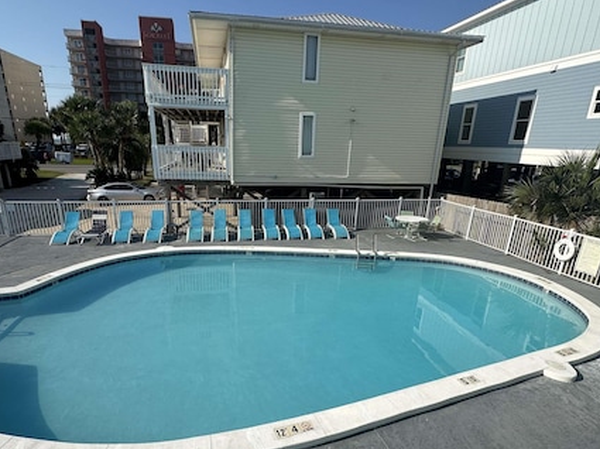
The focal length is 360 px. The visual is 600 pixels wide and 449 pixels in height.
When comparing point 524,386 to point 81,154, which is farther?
point 81,154

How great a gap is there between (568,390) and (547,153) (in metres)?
13.7

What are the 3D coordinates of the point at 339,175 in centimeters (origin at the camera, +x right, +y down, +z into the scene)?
(175, -213, 1750)

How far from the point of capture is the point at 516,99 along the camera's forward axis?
59.8ft

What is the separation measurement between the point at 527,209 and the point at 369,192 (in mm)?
7822

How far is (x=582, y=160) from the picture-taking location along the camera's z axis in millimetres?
12677

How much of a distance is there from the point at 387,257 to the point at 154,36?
65621mm

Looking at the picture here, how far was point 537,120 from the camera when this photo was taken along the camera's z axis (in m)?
17.1

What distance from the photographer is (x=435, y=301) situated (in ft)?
35.5

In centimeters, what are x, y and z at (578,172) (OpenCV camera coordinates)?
(835, -144, 1188)

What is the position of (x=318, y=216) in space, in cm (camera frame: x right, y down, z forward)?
(76, -23, 1671)

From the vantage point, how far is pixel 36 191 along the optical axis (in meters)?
29.1

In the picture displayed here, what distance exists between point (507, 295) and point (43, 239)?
16199mm

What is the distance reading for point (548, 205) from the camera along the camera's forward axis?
11.8m

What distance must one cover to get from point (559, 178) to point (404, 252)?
508 cm

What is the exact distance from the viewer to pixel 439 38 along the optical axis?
1695 centimetres

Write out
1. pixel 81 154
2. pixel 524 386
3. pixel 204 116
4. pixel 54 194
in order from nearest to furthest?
pixel 524 386 < pixel 204 116 < pixel 54 194 < pixel 81 154

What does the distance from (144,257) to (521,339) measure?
11462 mm

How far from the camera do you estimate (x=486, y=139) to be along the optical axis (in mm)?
20127

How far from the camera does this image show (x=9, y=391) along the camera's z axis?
5895 millimetres

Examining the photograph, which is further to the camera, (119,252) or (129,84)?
(129,84)

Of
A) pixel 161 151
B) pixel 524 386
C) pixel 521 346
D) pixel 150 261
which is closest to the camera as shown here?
pixel 524 386

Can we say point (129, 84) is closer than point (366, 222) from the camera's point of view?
No
